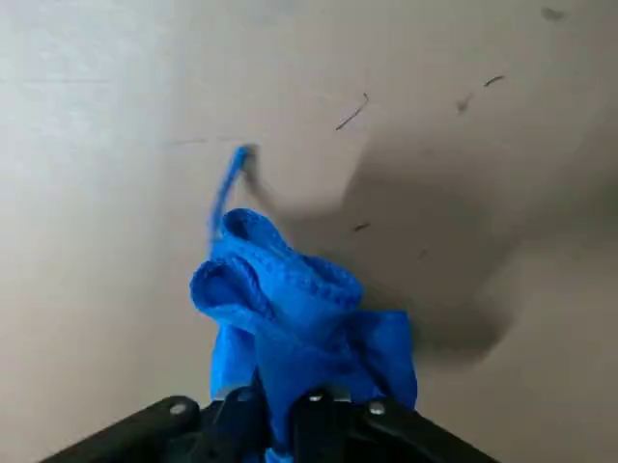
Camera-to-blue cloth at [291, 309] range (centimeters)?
13.0 cm or so.

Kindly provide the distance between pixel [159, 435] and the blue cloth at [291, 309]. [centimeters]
Just about 5.4 cm.

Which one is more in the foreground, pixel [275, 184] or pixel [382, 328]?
Pixel [382, 328] is in front.

